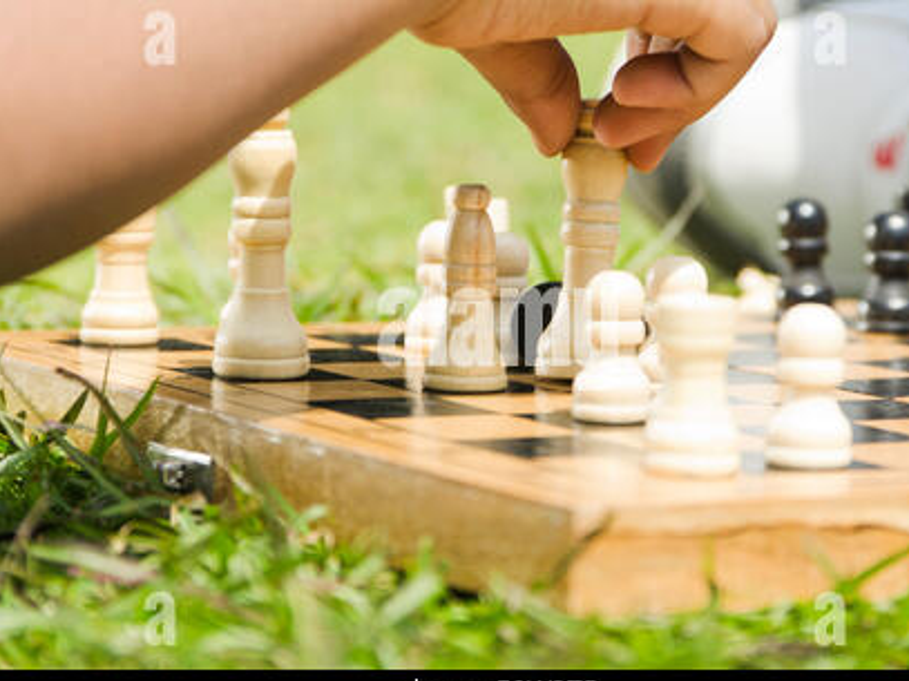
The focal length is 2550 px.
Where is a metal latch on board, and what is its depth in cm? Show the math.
Position in the image: (184, 470)
Endpoints: (148, 452), (213, 485)
Size in the image = √((213 - 148)² + (485 - 452)²) = 73 px
Physical size ≈ 2.0 cm
Distance = focal length × physical size / size in the image = 2550 × 2.0 / 73 = 69.9 cm
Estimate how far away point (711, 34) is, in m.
0.726
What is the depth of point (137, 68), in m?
0.646
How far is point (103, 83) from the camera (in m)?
0.646
